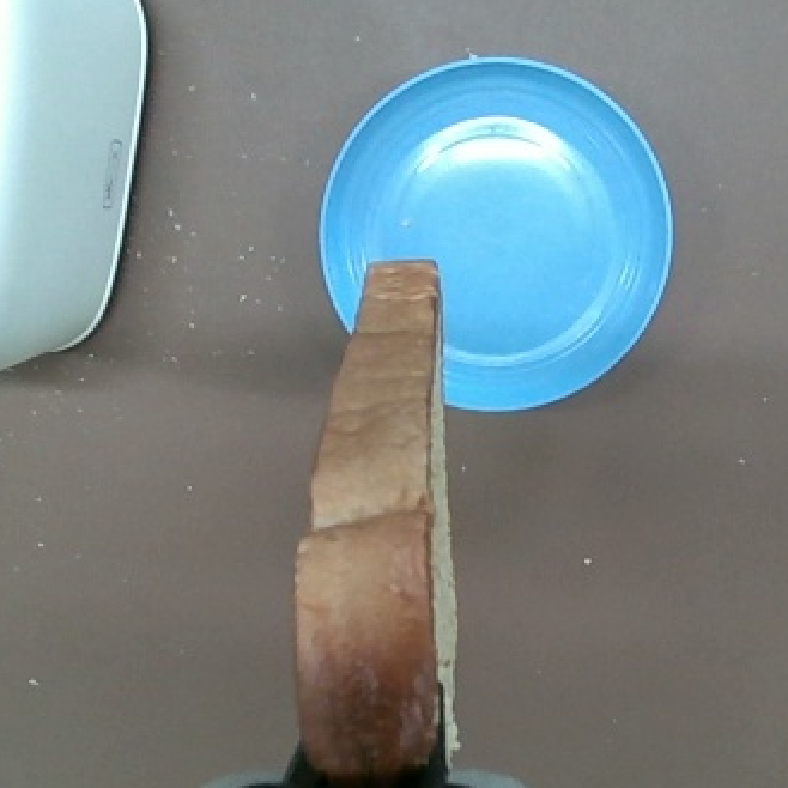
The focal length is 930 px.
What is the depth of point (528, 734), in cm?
61.8
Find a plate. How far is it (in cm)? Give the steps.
Pixel: (506, 173)
Edge pixels: (362, 123), (640, 335)
Span in the image = √((640 − 362)² + (335 − 123)²) = 350 px
Real span ≈ 19.7 cm
Depth = focal length × real span ÷ span in the image = 930 × 19.7 ÷ 350 = 52.3 cm
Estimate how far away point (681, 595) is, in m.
0.592
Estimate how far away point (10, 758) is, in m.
0.636
